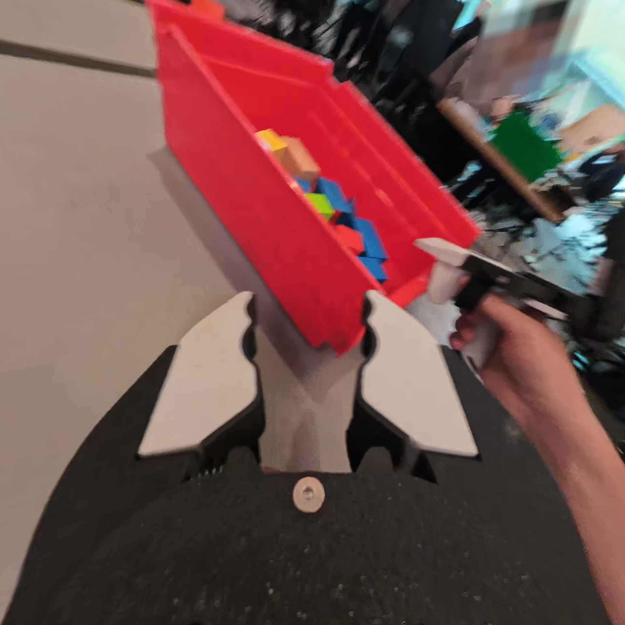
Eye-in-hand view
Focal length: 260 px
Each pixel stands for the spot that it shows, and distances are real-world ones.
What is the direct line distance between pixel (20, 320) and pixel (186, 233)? 4.9 inches
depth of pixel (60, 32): 11.0 inches
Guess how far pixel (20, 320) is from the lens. 5.9 inches
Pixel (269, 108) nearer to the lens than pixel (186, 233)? no
